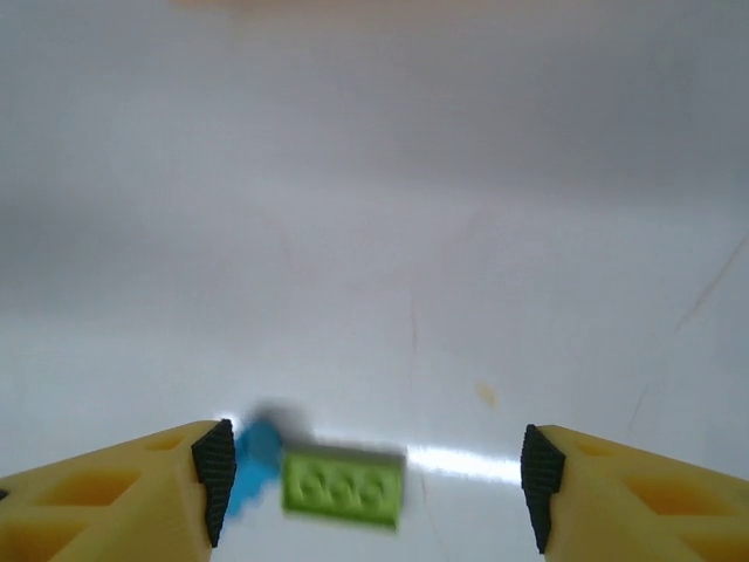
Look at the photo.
**Question:** Suppose the light blue plastic brick at <258, 459> and a cup placed at the exact middle of the image trade positions. Which way does the light blue plastic brick at <258, 459> travel, right or left?
**Answer:** right

**Question:** Would turning the camera right swing it away from or toward the light blue plastic brick at <258, 459>?
**Answer:** away from

